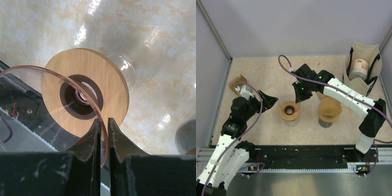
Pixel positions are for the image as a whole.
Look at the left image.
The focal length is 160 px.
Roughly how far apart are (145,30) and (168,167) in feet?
0.939

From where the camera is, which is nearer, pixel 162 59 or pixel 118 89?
pixel 118 89

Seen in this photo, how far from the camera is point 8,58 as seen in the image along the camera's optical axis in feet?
1.393

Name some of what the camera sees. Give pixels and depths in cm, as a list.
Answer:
- round wooden collar (112, 90): 18.0 cm

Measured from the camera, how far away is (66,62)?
0.191 m

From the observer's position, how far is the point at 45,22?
0.347 metres

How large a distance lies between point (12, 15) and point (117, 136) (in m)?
0.402

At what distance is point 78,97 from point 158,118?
0.190 metres

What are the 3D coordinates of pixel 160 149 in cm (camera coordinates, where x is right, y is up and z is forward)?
(14.1, -11.7, 34.9)

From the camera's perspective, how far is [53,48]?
36.2cm

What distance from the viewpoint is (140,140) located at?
362 millimetres

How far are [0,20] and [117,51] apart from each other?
293mm

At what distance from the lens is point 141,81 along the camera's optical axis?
12.23 inches

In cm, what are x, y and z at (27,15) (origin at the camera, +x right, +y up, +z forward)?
(-15.2, 17.9, 35.8)

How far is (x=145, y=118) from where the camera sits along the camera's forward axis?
33.6 cm

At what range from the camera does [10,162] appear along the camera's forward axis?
1.32 inches

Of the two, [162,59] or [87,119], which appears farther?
[162,59]

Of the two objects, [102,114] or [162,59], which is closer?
[102,114]
